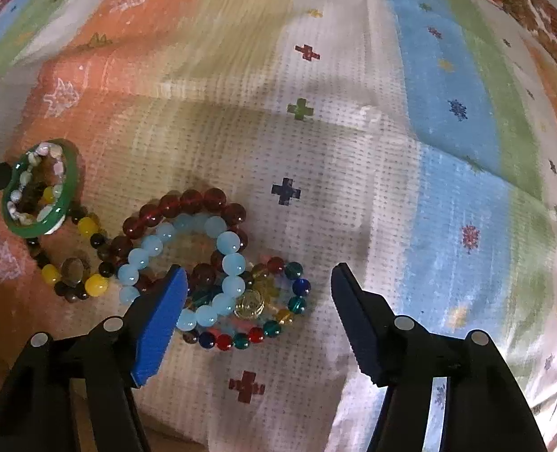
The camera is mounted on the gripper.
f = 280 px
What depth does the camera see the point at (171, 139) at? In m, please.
0.157 metres.
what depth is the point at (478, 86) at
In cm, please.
20.7 centimetres.
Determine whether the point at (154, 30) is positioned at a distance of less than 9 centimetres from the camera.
No.
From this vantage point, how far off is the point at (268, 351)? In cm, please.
14.2 centimetres.
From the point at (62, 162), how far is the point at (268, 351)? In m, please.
0.173 metres.
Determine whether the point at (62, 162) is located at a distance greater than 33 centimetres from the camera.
No.
